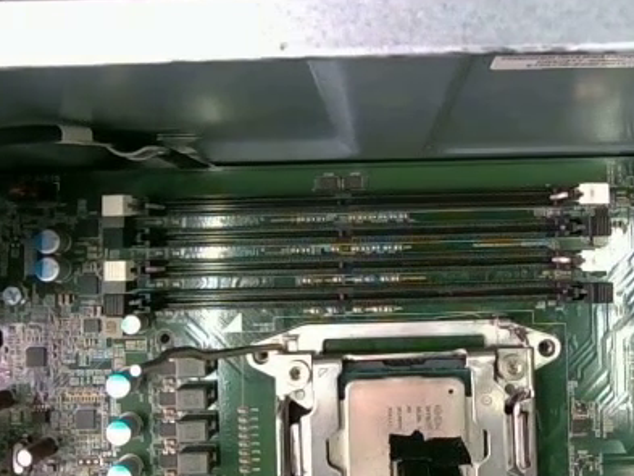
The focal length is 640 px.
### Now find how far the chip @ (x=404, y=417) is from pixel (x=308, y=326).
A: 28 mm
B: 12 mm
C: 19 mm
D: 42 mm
D

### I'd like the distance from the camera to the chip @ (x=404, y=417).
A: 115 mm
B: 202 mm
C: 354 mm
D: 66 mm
B

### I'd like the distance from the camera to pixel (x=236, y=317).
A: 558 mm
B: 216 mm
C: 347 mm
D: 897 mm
B

